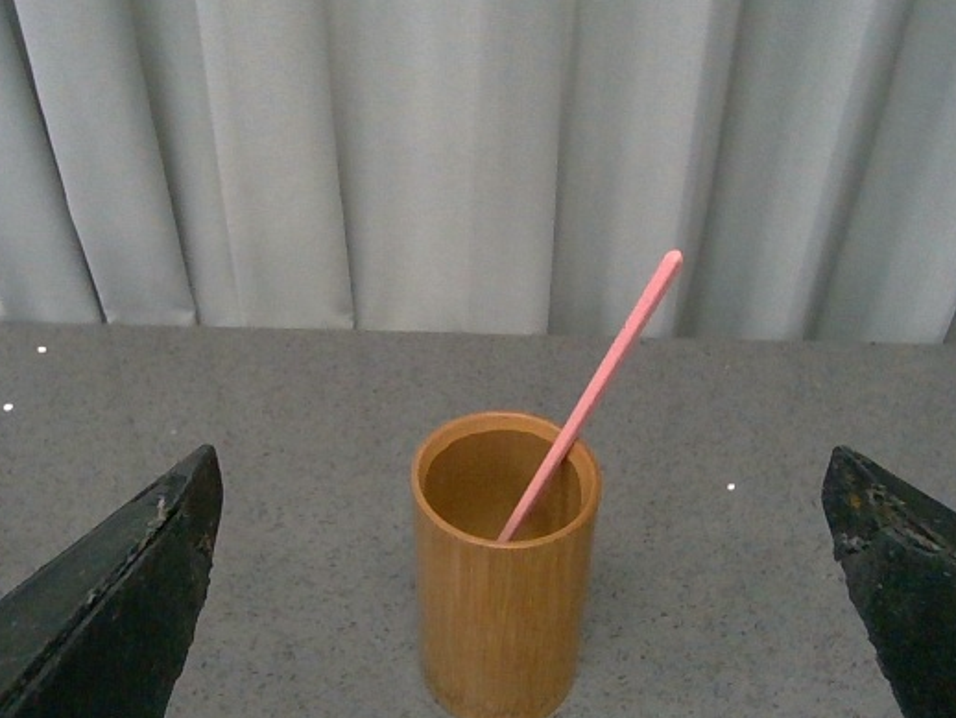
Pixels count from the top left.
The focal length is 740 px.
Give me the fingertip distance to the orange-brown holder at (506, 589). Roughly is fine. -> around 8 inches
